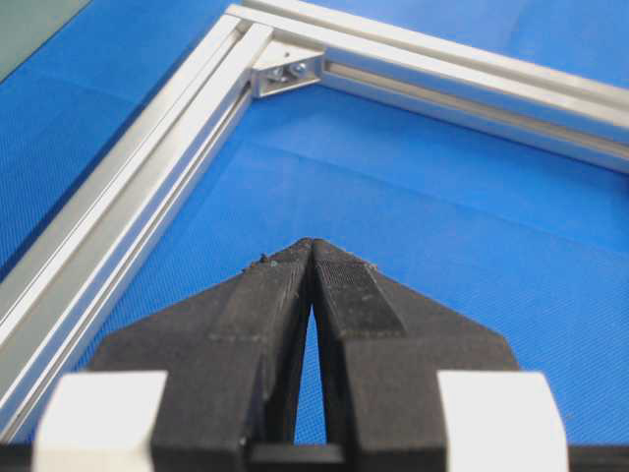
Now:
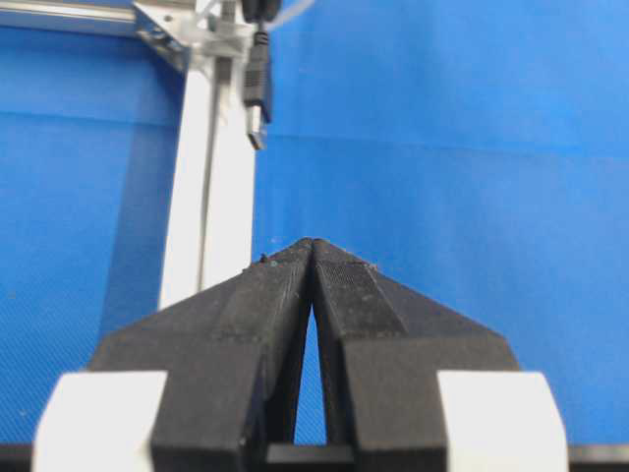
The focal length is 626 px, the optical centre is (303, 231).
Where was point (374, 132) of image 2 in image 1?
out of view
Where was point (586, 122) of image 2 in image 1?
out of view
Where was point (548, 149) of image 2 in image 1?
out of view
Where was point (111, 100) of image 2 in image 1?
[623, 237]
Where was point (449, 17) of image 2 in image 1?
out of view
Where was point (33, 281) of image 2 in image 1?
[576, 408]
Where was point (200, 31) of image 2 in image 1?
out of view
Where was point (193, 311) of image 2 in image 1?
on the gripper
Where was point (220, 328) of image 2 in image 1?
on the gripper
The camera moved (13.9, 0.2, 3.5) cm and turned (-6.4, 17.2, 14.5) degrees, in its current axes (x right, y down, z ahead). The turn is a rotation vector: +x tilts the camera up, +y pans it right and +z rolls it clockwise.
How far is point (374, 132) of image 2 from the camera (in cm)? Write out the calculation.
In image 1: out of view, so can't triangulate
Depth by eye ≈ 30.2 cm
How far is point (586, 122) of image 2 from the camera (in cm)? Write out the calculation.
In image 1: out of view, so can't triangulate
Depth by eye ≈ 33.1 cm
